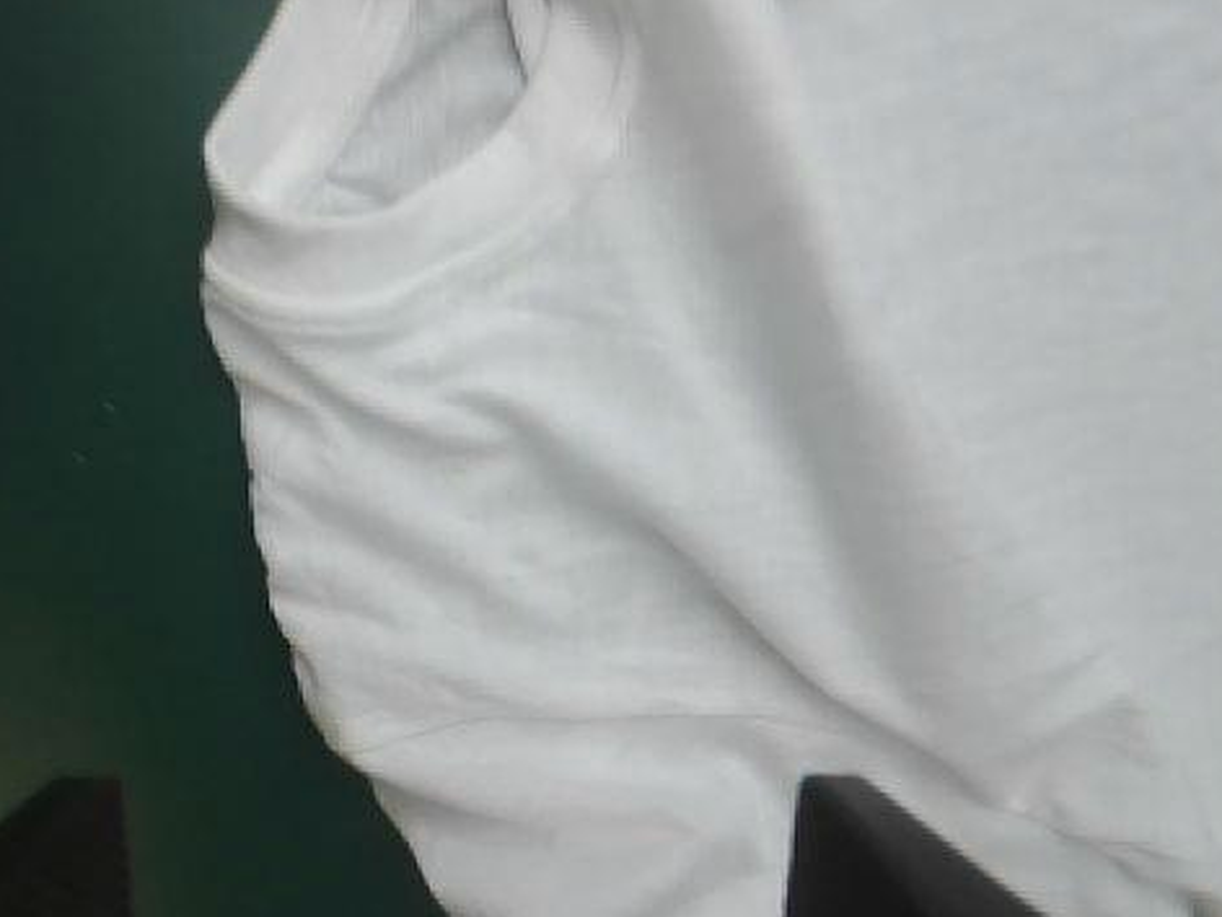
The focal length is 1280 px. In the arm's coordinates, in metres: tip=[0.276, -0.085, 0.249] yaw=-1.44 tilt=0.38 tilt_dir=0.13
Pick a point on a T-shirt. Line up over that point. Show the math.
T-shirt: pixel (674, 490)
Going straight down, the gripper lands at: (465, 680)
Offset right in the image ~ 0.048 m
Offset up in the image ~ 0.041 m
Image right, in the arm's axes = (cos(yaw), sin(yaw)) = (cos(-1.44), sin(-1.44)) = (0.130, -0.991)
Image up, in the arm's axes = (-sin(yaw), cos(yaw)) = (0.991, 0.130)
Move = offset right * image right + offset up * image up = 0.048 * (0.130, -0.991) + 0.041 * (0.991, 0.130) = (0.047, -0.042) m
New position = tip + move = (0.276, -0.085) + (0.047, -0.042) = (0.323, -0.127) m
Length of the move = sqrt(0.047**2 + (-0.042)**2) = 0.063 m
Already lined up (within 0.02 m)? 0.063 >= 0.02, so no
